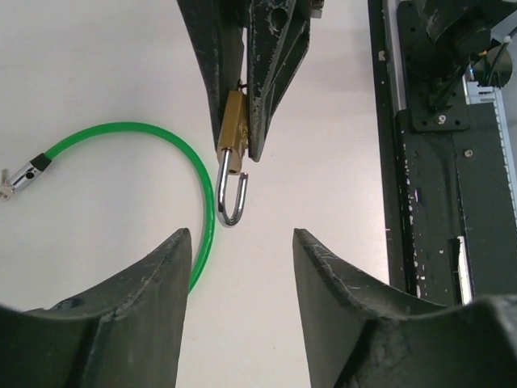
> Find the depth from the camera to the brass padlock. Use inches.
Roughly 6.5 in
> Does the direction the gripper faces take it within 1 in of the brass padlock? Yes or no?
Yes
